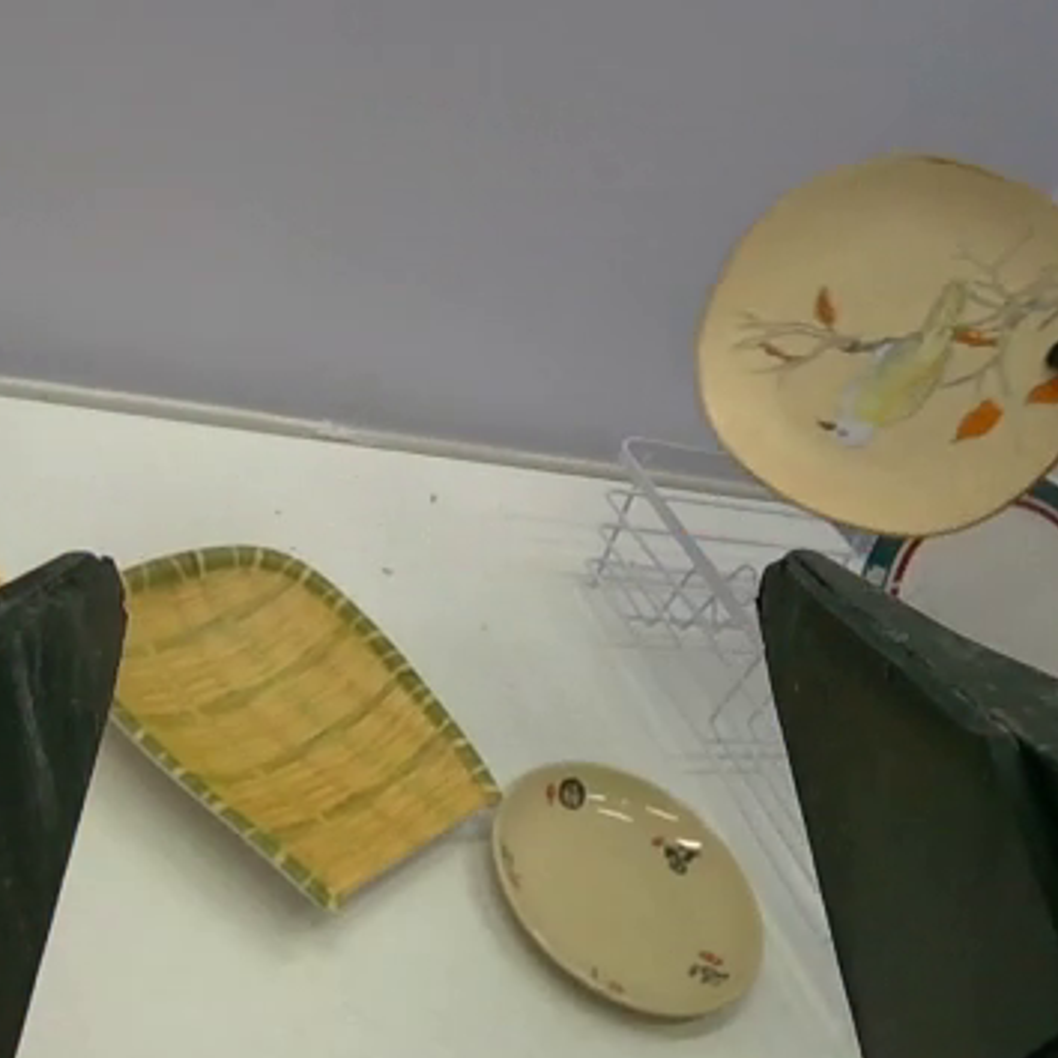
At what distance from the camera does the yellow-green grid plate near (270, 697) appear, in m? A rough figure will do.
0.61 meters

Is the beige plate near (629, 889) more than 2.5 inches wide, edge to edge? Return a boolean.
true

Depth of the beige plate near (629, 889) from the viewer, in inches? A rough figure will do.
24 inches

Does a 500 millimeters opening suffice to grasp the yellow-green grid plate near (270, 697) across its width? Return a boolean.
true

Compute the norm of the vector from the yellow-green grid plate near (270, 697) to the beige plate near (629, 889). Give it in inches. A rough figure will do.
8 inches

